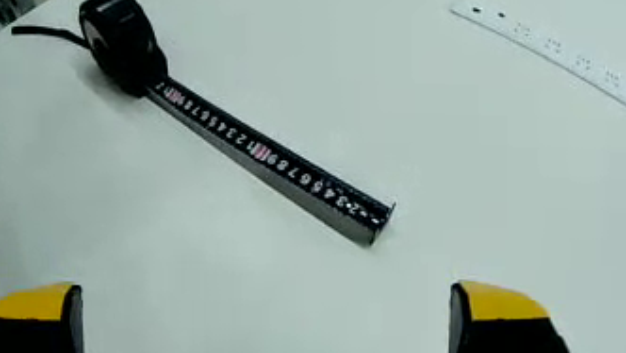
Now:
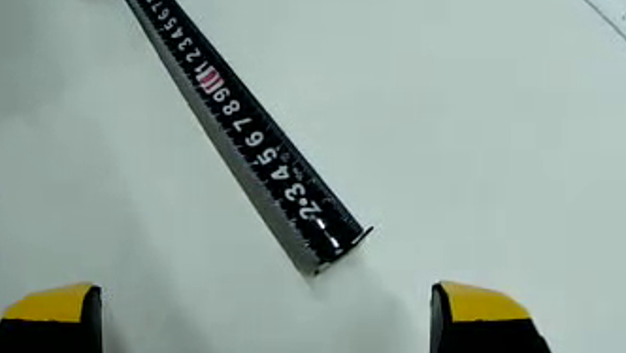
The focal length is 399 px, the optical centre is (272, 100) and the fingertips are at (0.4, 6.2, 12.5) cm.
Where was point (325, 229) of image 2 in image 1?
[367, 215]
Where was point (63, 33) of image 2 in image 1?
[122, 144]
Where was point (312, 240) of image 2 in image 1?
[363, 222]
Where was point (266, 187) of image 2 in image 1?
[325, 203]
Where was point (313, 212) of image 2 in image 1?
[357, 208]
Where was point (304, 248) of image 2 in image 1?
[359, 228]
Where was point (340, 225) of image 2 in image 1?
[375, 210]
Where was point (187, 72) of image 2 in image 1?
[243, 151]
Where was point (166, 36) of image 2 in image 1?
[214, 131]
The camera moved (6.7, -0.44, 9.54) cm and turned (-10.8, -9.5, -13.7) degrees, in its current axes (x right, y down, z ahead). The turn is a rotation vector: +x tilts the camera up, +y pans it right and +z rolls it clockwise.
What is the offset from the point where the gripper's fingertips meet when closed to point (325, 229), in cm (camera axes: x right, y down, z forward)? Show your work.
Match in image 1: (367, 215)
Lens distortion: small
With the camera's turn undone = (367, 215) rotated by (10.8, 9.5, 13.7) degrees = (412, 168)
Disparity in x = 412 - 325 = 87 px
Pixels from centre = 412 - 272 = 140 px
Depth = (focal length * move right - pixels from centre * move ahead) / disparity = (399 * 6.7 - 140 * 9.54) / 87 = (2673.3 - 1335.6) / 87 = 1337.7 / 87 = 15.4 cm
Right of the camera ≈ 2.1 cm
Down from the camera ≈ 5.2 cm
Offset = (right, down, depth) - fingertips = (2.1, 5.2, 15.4) - (0.4, 6.2, 12.5) = (1.7, -1.0, 2.9) cm
Between the fingers? no
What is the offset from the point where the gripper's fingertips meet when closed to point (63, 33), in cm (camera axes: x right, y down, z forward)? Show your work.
Match in image 1: (122, 144)
Lens distortion: too large to triangulate
Depth by eye ≈ 23.1 cm
Right of the camera ≈ -13.6 cm
Down from the camera ≈ -4.4 cm
Offset = (right, down, depth) - fingertips = (-13.6, -4.4, 23.1) - (0.4, 6.2, 12.5) = (-14.0, -10.6, 10.6) cm
Between the fingers? no
